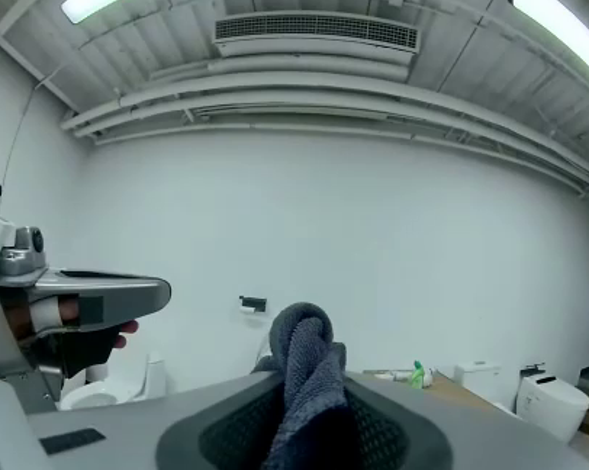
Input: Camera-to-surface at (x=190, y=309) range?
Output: Maybe 1.46 m.
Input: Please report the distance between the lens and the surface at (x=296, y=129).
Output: The camera is 1.77 m from the surface at (x=296, y=129).
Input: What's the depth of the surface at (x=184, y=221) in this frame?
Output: It's 1.63 m away.
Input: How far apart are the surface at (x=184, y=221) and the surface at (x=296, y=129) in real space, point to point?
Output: About 1.16 m apart.
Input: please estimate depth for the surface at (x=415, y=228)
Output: Its depth is about 1.49 m.
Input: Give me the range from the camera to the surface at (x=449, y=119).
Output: 1.35 m or so.
